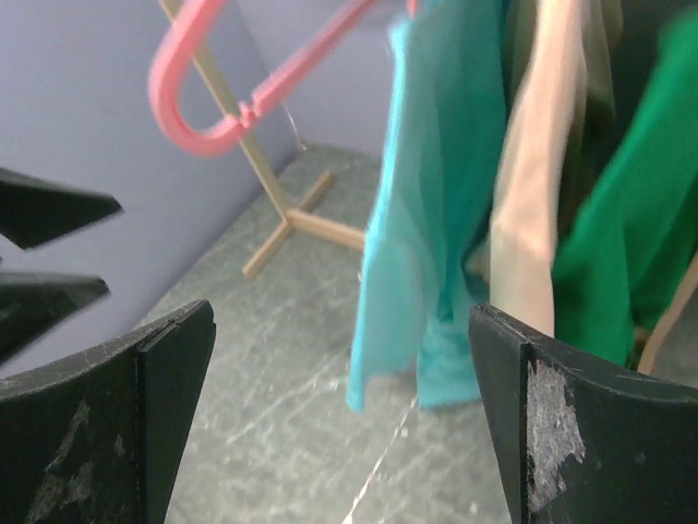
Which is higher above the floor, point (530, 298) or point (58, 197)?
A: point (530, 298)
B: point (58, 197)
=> B
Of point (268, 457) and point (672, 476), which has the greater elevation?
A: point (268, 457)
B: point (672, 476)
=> B
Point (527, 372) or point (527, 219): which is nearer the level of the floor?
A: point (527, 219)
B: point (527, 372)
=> A
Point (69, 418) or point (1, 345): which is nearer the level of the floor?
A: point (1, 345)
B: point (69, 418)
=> A
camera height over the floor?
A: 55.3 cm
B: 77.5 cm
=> A
